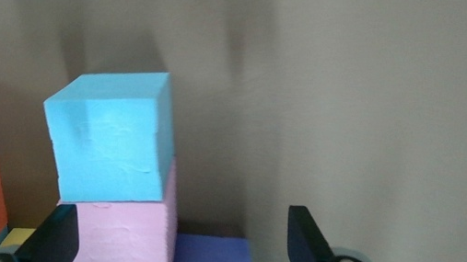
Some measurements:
quick check: the blue block at pixel (110, 136) left or right of the tool tip -> left
Please tell me if, in the camera image, the end effector must shift up or down to be aimed at the blue block at pixel (110, 136). -> up
What forward distance along the approach axis separates the fingertips from the blue block at pixel (110, 136)? -> ~2.7 centimeters
